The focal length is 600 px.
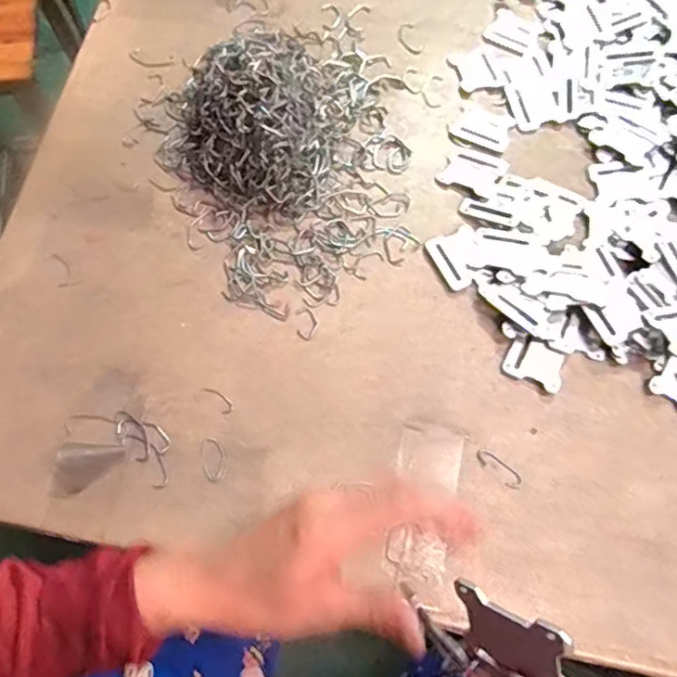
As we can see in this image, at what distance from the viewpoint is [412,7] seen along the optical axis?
622 millimetres

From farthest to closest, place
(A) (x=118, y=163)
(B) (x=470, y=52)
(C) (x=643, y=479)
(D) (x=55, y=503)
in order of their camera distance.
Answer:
(B) (x=470, y=52) > (A) (x=118, y=163) > (C) (x=643, y=479) > (D) (x=55, y=503)

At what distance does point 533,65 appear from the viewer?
601mm

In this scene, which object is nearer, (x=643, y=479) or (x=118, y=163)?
(x=643, y=479)

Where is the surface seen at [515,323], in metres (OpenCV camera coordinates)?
(0.141, -0.013, 0.505)

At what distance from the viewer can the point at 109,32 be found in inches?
22.90

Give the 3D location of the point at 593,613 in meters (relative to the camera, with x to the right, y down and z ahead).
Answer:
(0.176, 0.192, 0.448)

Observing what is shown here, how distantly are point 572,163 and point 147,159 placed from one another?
39.0cm

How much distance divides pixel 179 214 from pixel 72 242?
96 millimetres

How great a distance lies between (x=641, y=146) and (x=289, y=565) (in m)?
0.489

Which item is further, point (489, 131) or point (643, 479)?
point (489, 131)

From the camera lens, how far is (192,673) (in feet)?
1.664

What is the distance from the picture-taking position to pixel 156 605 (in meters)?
0.313

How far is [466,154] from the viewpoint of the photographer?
0.565m

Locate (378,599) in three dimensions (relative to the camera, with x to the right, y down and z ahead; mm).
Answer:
(18, 124, 295)

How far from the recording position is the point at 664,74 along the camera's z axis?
577 millimetres

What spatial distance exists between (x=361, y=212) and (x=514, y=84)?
0.208 meters

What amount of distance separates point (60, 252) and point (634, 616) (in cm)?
52.0

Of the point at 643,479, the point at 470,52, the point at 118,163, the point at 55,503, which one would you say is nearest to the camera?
the point at 55,503

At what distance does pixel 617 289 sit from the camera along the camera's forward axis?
0.511 meters

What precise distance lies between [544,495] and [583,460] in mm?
43

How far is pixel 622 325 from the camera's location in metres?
0.499

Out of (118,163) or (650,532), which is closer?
(650,532)
